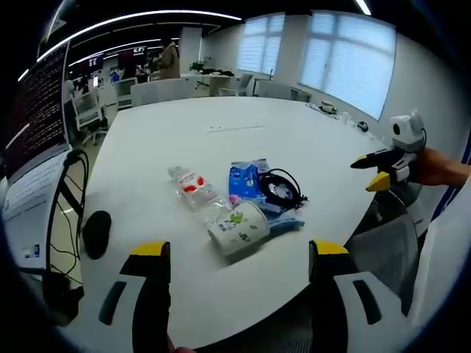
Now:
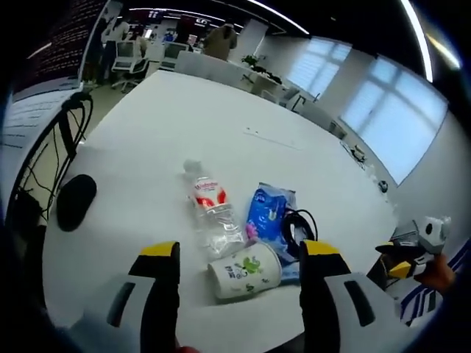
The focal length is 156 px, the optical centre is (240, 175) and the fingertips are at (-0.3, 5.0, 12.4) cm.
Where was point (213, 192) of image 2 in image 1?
[194, 180]
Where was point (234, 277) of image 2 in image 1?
[226, 230]
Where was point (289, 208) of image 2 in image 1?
[263, 172]
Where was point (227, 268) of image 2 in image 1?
[220, 226]
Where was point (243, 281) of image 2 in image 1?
[234, 231]
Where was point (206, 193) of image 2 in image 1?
[188, 183]
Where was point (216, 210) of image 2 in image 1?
[199, 190]
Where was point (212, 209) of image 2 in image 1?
[196, 191]
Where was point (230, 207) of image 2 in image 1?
[210, 186]
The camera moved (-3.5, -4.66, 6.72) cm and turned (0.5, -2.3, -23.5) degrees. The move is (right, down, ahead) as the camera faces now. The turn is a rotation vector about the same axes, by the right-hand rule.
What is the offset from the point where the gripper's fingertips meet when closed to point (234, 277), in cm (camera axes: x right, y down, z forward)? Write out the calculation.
Match in image 1: (226, 230)
Lens distortion: too large to triangulate
Depth by eye ≈ 14.9 cm
Right of the camera ≈ -0.7 cm
Down from the camera ≈ 11.6 cm
Offset = (right, down, depth) - fingertips = (-0.7, 11.6, 14.9) - (-0.3, 5.0, 12.4) = (-0.4, 6.6, 2.5) cm
Between the fingers? no
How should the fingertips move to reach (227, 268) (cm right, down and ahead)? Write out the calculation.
Match in image 1: (220, 226)
Lens distortion: too large to triangulate
Depth by eye ≈ 15.5 cm
Right of the camera ≈ -1.4 cm
Down from the camera ≈ 10.7 cm
Offset = (right, down, depth) - fingertips = (-1.4, 10.7, 15.5) - (-0.3, 5.0, 12.4) = (-1.1, 5.7, 3.1) cm
Between the fingers? no
